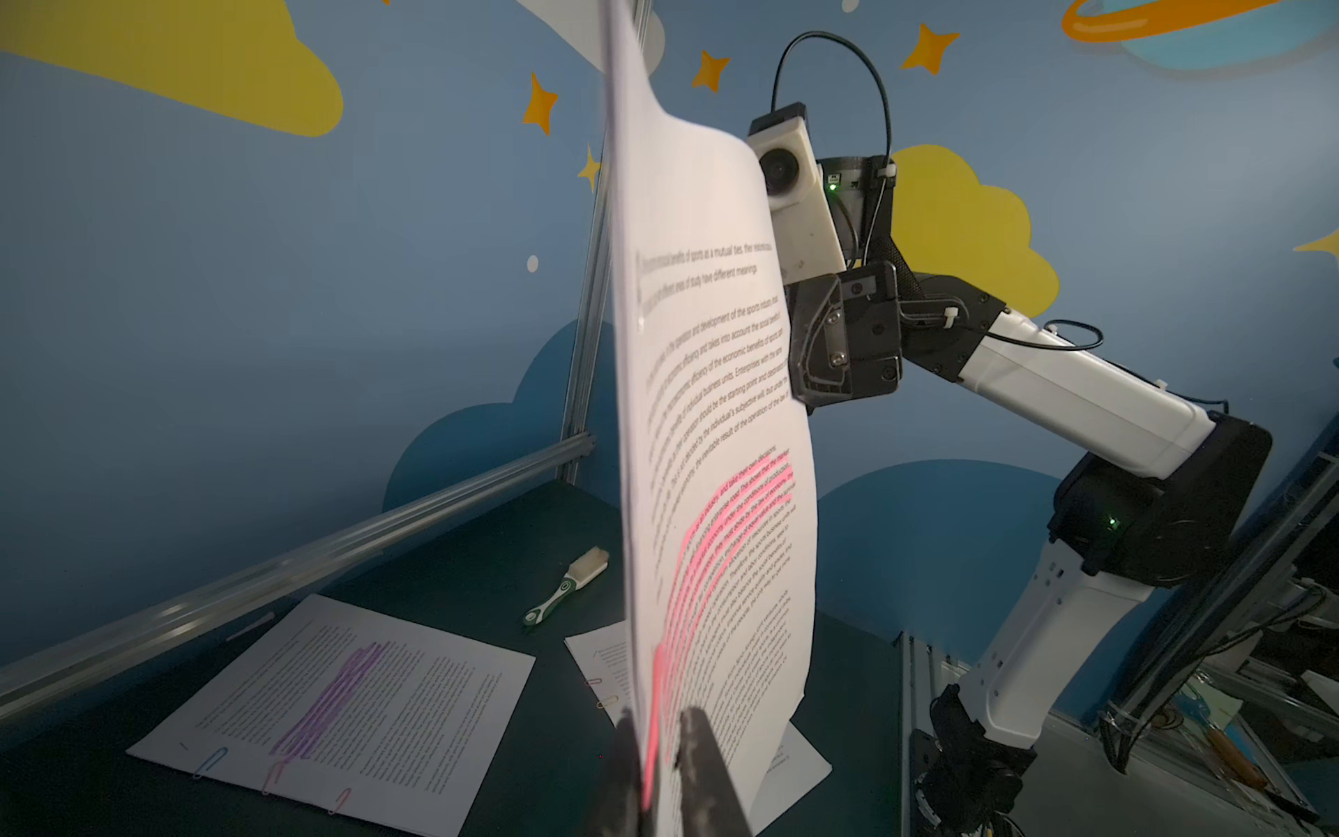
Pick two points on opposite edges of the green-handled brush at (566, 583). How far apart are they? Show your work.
True size ≈ 16.6 cm
Edges: (523, 619), (606, 551)
Size in pixels = √((606 − 523)² + (619 − 551)²) = 107 px
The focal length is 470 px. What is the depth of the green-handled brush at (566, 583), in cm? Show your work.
Depth = focal length × true size ÷ size in pixels = 470 × 16.6 ÷ 107 = 72.9 cm
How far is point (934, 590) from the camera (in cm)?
76.3
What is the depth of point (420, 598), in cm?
62.3
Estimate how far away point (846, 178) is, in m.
0.295
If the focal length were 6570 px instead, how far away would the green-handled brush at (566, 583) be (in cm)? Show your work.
Depth = focal length × true size ÷ size in pixels = 6570 × 16.6 ÷ 107 = 1019.3 cm
